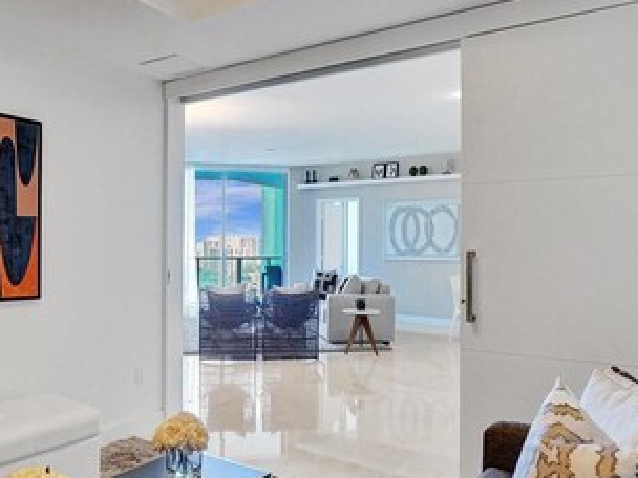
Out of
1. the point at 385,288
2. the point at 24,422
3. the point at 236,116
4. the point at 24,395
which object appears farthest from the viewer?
the point at 385,288

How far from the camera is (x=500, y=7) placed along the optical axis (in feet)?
9.84

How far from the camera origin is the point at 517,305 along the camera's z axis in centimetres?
292

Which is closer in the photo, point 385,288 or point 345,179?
point 385,288

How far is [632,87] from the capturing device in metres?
2.73

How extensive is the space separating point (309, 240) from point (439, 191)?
2.67m

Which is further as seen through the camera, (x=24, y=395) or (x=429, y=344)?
(x=429, y=344)

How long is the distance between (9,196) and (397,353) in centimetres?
539

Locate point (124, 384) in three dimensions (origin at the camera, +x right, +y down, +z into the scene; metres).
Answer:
(-1.33, 0.99, 3.85)

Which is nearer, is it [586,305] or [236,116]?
[586,305]

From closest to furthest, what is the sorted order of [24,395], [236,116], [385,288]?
[24,395]
[236,116]
[385,288]

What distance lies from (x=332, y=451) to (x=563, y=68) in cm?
258

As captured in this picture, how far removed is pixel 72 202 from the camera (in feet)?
11.5

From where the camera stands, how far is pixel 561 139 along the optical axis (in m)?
2.86

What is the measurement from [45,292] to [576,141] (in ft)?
9.59

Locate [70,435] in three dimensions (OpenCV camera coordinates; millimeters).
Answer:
(-1255, 984, 2806)

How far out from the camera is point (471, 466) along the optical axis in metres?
3.01

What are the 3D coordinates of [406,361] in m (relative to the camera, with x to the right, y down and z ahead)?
(0.97, 1.43, 6.96)

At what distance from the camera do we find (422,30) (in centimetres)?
319

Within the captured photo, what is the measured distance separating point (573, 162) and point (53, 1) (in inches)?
100

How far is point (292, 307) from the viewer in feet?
22.9

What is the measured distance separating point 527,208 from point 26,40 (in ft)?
9.36

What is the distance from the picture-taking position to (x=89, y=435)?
9.55 ft
